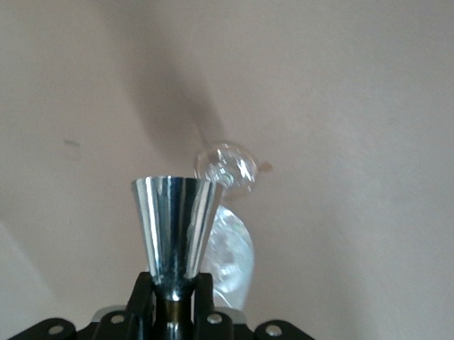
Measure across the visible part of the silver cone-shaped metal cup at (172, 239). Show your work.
Actual span ≈ 5.0 cm
Opposite edges: (168, 299), (178, 177)
Apparent span = sqrt((178 - 168)^2 + (299 - 177)^2) = 122 px
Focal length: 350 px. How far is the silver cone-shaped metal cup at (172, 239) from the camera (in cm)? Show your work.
Depth = focal length * actual span / apparent span = 350 * 5.0 / 122 = 14.3 cm
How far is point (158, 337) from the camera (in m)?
0.139
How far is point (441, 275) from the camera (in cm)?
39.3
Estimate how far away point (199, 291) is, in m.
0.141
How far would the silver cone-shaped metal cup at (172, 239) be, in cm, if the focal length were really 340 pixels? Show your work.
Depth = focal length * actual span / apparent span = 340 * 5.0 / 122 = 13.9 cm
